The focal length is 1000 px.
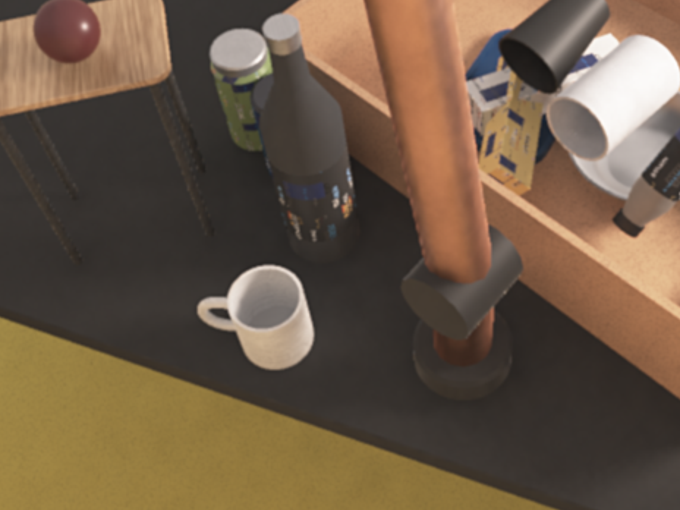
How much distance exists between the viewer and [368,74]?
3.876 feet

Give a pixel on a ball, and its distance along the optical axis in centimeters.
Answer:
(66, 30), 84.0 centimeters

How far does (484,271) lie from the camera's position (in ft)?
2.662

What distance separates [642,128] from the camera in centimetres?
108.6

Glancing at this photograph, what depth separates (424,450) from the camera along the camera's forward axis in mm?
925

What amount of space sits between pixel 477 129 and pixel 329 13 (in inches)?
8.51

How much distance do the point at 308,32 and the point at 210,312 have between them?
33.7 cm

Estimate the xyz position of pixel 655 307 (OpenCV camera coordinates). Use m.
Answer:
(0.269, 0.044, 0.853)

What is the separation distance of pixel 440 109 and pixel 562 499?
0.407 metres

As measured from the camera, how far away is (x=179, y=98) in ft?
3.372

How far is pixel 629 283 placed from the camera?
86.0 cm

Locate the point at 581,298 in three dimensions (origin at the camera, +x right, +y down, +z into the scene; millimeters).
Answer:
(226, 41, 941)

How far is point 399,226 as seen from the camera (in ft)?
3.486

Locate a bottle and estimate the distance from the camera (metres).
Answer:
(307, 151), 0.893 metres

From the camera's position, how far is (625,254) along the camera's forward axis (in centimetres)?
101.2
